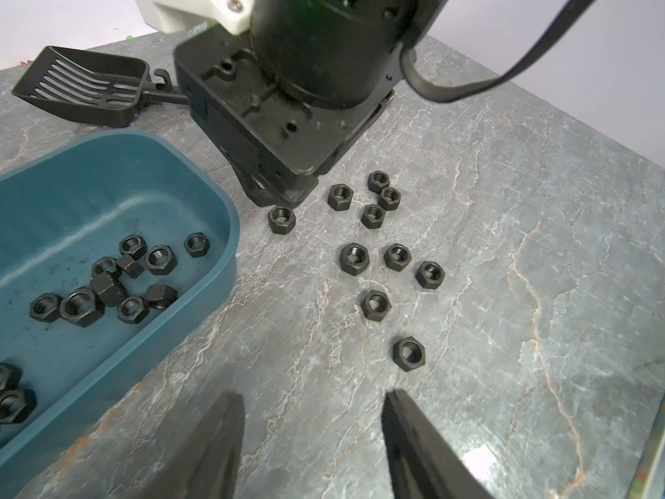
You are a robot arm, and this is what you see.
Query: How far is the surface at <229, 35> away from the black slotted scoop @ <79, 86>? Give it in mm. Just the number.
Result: 364
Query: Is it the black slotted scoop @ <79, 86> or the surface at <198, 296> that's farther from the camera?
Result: black slotted scoop @ <79, 86>
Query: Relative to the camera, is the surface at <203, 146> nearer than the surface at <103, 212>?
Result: no
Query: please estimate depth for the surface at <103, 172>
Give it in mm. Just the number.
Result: 220
